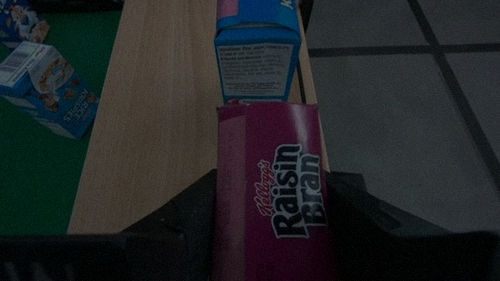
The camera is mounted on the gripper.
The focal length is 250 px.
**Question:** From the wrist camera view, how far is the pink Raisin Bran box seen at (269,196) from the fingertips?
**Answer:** 3.1 centimetres

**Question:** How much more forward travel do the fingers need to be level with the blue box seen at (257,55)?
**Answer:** 3.6 centimetres

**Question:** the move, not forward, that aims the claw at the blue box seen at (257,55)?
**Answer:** 0.6 centimetres left and 5.0 centimetres up

